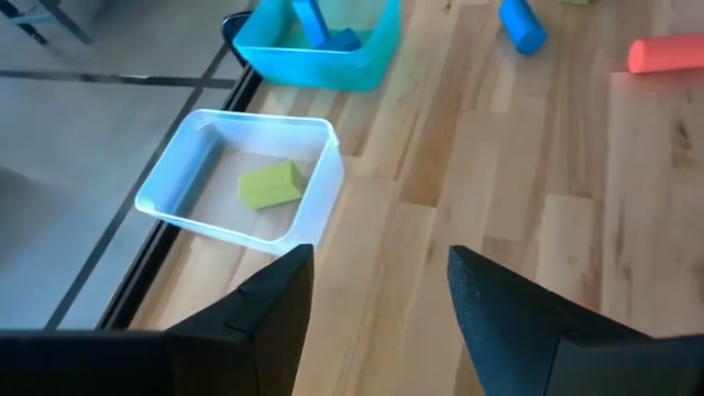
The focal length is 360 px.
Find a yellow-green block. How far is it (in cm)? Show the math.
Position in the image: (270, 185)
Opposite edges: (238, 196), (300, 177)
Apparent size = √((300 − 238)² + (196 − 177)²) = 65 px
Physical size ≈ 6.7 cm
Distance from the camera = focal length × physical size / apparent size = 360 × 6.7 / 65 = 37.1 cm
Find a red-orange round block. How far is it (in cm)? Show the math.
Position in the image: (658, 54)
Opposite edges: (664, 36), (667, 70)
Apparent size = √((667 − 664)² + (70 − 36)²) = 34 px
Physical size ≈ 3.0 cm
Distance from the camera = focal length × physical size / apparent size = 360 × 3.0 / 34 = 31.8 cm
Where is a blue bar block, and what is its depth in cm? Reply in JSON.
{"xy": [521, 23], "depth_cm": 37.4}
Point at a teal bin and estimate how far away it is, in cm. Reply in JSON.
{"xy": [306, 59], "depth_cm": 40.7}
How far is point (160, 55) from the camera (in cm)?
230.3
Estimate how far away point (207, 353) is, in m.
0.041
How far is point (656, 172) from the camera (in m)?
0.290
